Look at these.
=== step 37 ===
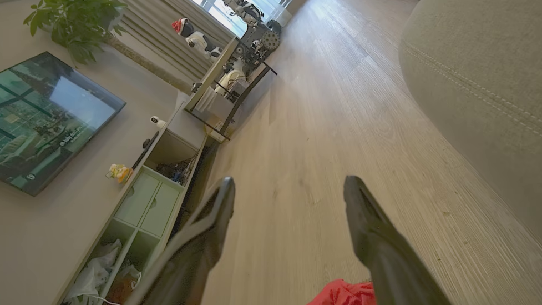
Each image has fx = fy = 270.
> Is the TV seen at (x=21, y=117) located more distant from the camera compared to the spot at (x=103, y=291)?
yes
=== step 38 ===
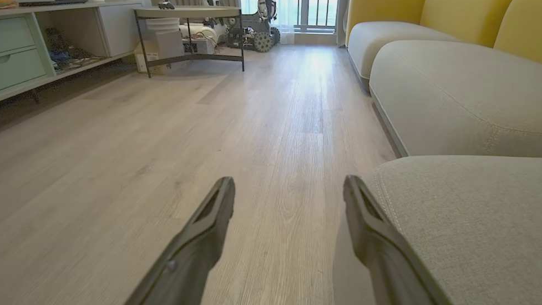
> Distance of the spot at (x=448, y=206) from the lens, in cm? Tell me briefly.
30 centimeters or so.
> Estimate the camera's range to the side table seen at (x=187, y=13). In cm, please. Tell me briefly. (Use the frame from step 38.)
It's 191 centimeters away.
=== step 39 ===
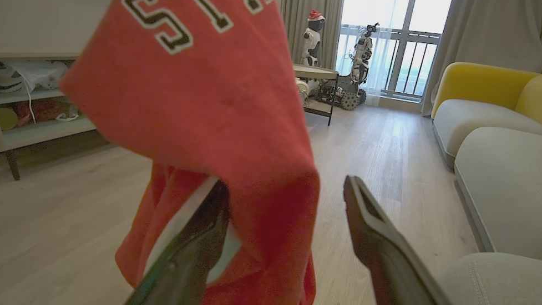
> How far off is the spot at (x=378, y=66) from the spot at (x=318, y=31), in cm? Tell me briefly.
About 95 centimeters.
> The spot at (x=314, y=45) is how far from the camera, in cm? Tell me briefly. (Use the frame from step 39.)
Maybe 314 centimeters.
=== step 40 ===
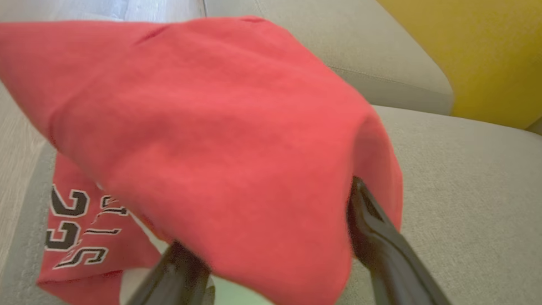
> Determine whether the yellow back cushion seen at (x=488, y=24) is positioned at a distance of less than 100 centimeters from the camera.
yes
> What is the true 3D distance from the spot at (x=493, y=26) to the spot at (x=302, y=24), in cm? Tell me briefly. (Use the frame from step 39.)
approx 212 centimeters
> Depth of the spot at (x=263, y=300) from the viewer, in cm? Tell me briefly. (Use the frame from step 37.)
The depth is 91 centimeters.
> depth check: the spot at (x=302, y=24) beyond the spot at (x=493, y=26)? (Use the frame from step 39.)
yes
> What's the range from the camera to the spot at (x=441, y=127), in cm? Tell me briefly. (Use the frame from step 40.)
Somewhere near 45 centimeters.
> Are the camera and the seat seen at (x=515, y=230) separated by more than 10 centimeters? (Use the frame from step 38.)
yes
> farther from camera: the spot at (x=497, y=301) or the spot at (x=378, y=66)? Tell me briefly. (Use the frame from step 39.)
I'd go with the spot at (x=378, y=66).
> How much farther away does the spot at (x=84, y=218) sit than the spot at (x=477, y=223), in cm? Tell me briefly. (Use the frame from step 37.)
About 137 centimeters.
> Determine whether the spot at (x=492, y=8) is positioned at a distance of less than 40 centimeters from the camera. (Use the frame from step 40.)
no
